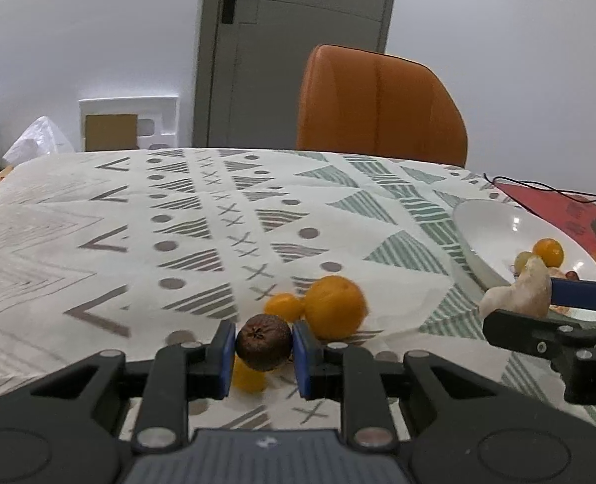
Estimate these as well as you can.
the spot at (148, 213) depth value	32.4 cm
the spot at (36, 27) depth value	110.8 cm
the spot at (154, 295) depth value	23.4 cm
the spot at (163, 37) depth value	134.9 cm
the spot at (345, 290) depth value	23.2 cm
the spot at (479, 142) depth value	116.9 cm
